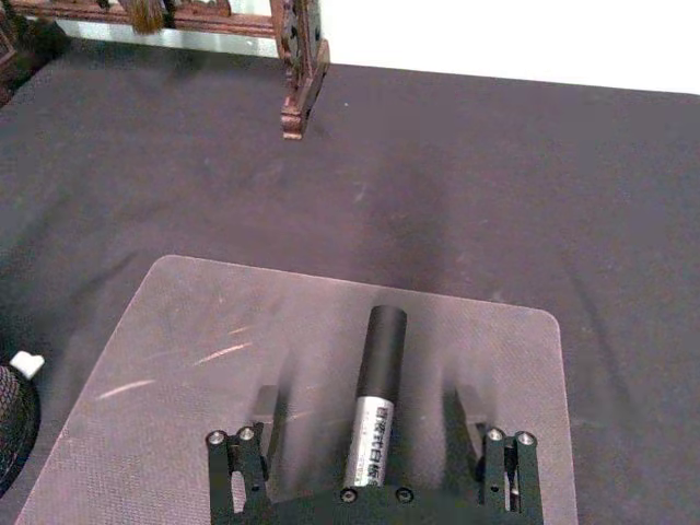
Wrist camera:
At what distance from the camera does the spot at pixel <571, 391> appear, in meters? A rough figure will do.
It's about 0.20 meters away.

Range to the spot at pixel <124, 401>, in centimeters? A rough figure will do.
Close to 21 centimeters.

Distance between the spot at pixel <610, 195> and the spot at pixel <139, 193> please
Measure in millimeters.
~306 millimeters

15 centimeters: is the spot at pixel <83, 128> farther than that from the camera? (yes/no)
yes

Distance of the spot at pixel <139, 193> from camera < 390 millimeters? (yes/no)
yes

